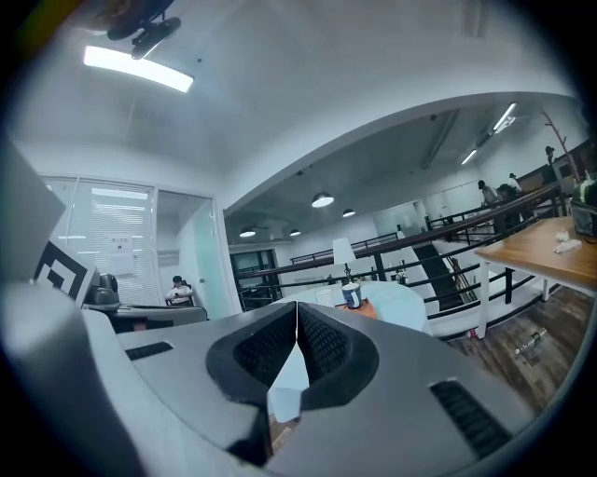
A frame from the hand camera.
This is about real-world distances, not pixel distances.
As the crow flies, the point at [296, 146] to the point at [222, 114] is 1.32 m.
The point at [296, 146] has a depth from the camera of 1.53 m.
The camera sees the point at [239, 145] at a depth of 2.18 m.
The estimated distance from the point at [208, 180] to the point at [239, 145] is 0.83 m.
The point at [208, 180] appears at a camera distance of 2.08 m.
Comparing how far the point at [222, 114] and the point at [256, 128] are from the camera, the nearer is the point at [222, 114].
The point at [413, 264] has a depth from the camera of 1.00 m.
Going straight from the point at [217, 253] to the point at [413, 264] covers 2.46 m.
